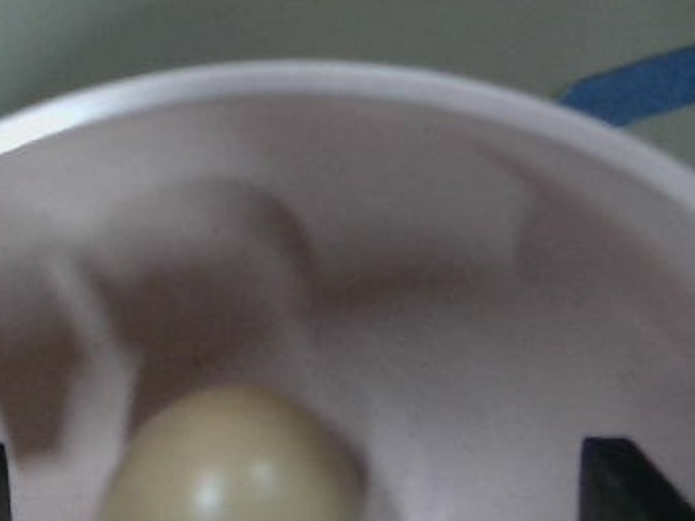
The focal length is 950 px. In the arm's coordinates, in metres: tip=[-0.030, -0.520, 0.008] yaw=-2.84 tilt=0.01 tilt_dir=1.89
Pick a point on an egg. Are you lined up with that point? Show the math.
Egg: pixel (227, 507)
Going straight down, the gripper lands at: (285, 468)
Offset right in the image ≈ -0.011 m
Offset up in the image ≈ 0.003 m
Image right, in the arm's axes = (cos(yaw), sin(yaw)) = (cos(-2.84), sin(-2.84)) = (-0.955, -0.297)
Image up, in the arm's axes = (-sin(yaw), cos(yaw)) = (0.297, -0.955)
Move = offset right * image right + offset up * image up = -0.011 * (-0.955, -0.297) + 0.003 * (0.297, -0.955) = (0.011, 0.000) m
Goal = tip + move = (-0.030, -0.520) + (0.011, 0.000) = (-0.019, -0.520) m
Distance to move = sqrt(0.011^2 + 0.000^2) = 0.011 m
Lined up (within 0.02 m)? 0.011 < 0.02, so yes
